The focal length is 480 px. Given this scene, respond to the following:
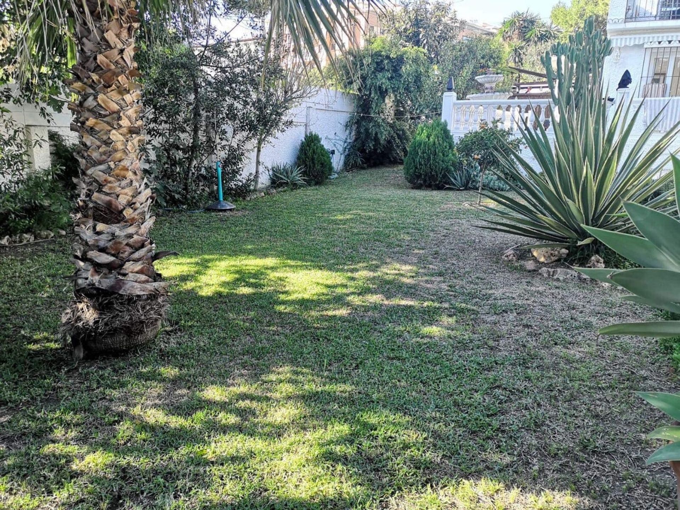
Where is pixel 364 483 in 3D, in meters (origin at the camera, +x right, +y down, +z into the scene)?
(0.11, 1.07, 2.23)

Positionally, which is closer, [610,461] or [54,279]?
[610,461]

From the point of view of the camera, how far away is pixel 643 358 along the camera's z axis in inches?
135

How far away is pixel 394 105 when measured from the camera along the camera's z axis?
1488 centimetres

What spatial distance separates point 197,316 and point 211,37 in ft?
20.3

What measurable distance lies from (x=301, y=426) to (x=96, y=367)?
1.60 m

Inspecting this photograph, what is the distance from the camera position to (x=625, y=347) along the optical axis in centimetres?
361

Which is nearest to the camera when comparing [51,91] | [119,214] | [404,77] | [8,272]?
[119,214]

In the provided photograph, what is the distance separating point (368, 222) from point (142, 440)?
18.9 ft

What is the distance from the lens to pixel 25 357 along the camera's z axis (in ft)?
10.9

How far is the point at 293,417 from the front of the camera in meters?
2.73

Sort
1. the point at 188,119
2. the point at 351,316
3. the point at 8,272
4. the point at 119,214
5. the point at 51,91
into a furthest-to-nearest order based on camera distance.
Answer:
the point at 188,119 > the point at 51,91 > the point at 8,272 > the point at 351,316 > the point at 119,214

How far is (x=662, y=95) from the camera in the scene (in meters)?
13.2

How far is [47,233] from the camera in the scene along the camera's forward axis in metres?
6.45

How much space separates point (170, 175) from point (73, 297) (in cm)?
475

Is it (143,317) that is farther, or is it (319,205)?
(319,205)

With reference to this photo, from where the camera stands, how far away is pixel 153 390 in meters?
3.00

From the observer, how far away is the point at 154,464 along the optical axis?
2.33 m

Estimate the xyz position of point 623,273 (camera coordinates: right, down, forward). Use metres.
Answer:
(0.92, 0.06, 1.55)

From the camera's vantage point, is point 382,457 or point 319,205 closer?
point 382,457

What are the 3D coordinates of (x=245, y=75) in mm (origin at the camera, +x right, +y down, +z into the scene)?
(-1737, -3302, 8781)

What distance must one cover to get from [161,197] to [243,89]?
2.56 m

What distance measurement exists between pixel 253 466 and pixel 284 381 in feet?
2.70
